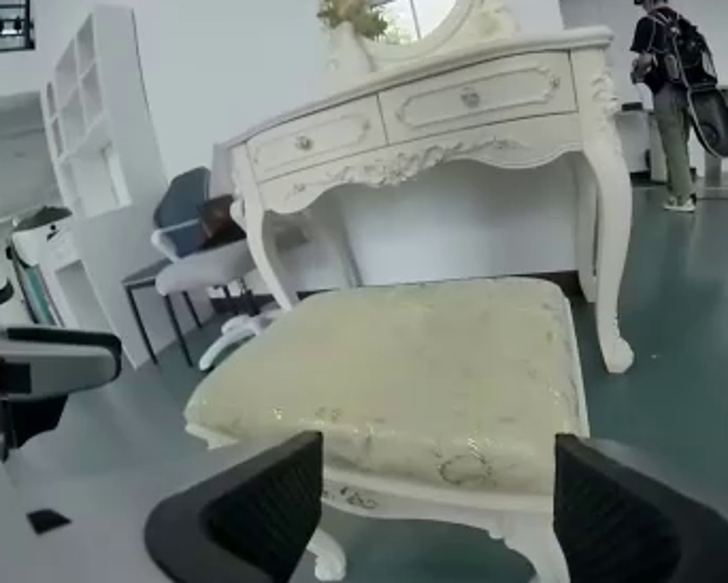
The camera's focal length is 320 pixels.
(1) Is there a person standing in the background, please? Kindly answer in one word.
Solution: Yes
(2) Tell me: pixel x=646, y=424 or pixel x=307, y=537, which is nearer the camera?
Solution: pixel x=307, y=537
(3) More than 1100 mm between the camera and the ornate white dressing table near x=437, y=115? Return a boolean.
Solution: false
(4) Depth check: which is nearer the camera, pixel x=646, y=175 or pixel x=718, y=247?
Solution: pixel x=718, y=247
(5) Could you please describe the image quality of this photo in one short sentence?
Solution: The photo is evenly lit but somewhat soft and blurry.
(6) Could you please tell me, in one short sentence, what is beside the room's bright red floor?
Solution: The floor is actually a dull green-grey rather than bright red, and white furniture stands on it.
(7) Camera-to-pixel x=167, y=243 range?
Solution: 1235 mm
